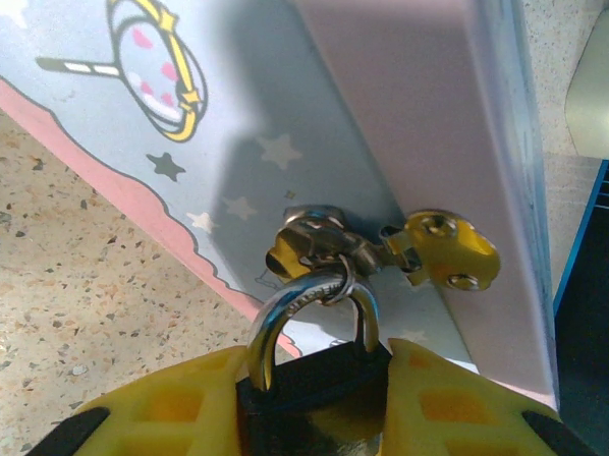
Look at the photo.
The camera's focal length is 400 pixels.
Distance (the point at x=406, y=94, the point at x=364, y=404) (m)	0.057
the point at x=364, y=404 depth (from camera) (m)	0.076
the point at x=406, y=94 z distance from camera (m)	0.046
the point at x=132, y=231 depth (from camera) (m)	0.139
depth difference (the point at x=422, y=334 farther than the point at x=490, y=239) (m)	0.034
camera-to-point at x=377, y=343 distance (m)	0.080
